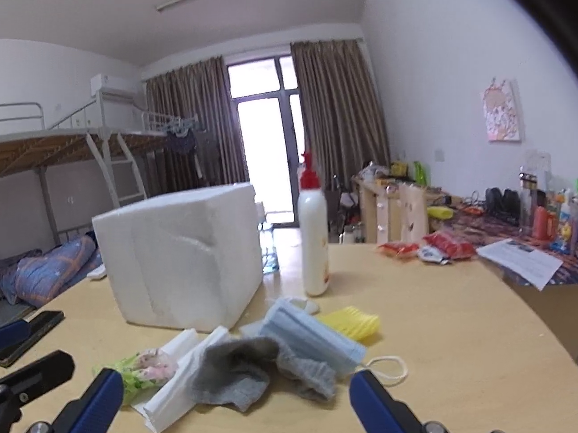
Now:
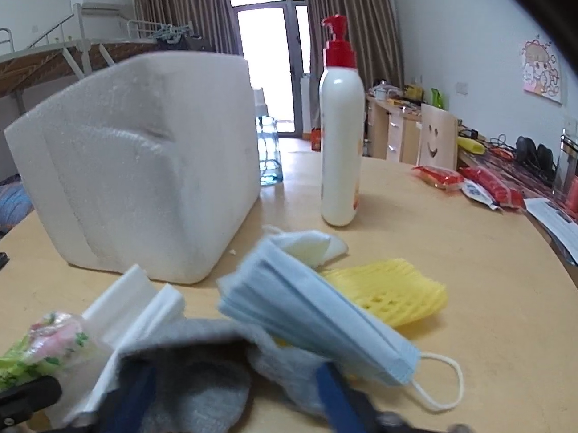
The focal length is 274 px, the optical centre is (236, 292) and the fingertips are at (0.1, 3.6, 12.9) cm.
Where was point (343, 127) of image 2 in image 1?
[313, 230]
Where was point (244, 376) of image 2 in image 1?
[265, 378]
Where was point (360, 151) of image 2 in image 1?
[324, 244]
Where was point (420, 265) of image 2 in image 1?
[364, 309]
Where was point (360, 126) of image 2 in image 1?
[323, 227]
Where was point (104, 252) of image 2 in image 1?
[163, 312]
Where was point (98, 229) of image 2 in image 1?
[162, 298]
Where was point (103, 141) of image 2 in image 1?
[175, 243]
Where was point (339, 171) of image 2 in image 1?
[312, 261]
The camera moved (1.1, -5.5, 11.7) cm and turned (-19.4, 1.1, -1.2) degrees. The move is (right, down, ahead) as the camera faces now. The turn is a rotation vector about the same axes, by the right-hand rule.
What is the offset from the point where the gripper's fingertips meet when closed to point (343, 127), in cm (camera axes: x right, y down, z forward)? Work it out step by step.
In image 1: (313, 230)
Lens distortion: too large to triangulate
Depth ≈ 17.3 cm
Right of the camera ≈ 8.4 cm
Down from the camera ≈ -12.9 cm
Offset = (right, down, depth) - fingertips = (8.4, -12.9, 17.3) - (0.1, 3.6, 12.9) = (8.3, -16.5, 4.4) cm
Would the fingertips close on that exact spot? no
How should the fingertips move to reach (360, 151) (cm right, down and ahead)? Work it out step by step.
In image 1: (324, 244)
Lens distortion: too large to triangulate
Depth ≈ 18.6 cm
Right of the camera ≈ 10.2 cm
Down from the camera ≈ -11.6 cm
Offset = (right, down, depth) - fingertips = (10.2, -11.6, 18.6) - (0.1, 3.6, 12.9) = (10.1, -15.2, 5.7) cm
Would the fingertips close on that exact spot? no
